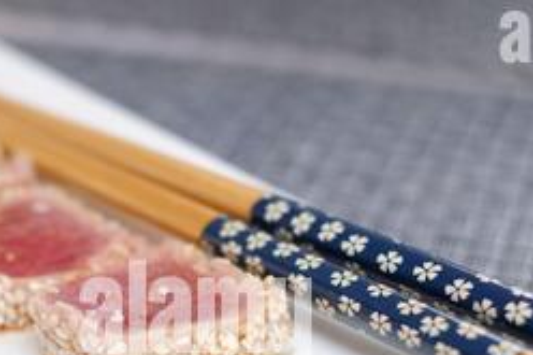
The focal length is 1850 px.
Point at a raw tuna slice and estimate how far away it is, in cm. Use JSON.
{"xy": [162, 323], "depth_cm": 32.7}
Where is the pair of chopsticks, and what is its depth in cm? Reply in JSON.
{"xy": [317, 265], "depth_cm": 33.9}
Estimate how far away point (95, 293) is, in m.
0.336
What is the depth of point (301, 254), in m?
0.343
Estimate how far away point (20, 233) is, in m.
0.364
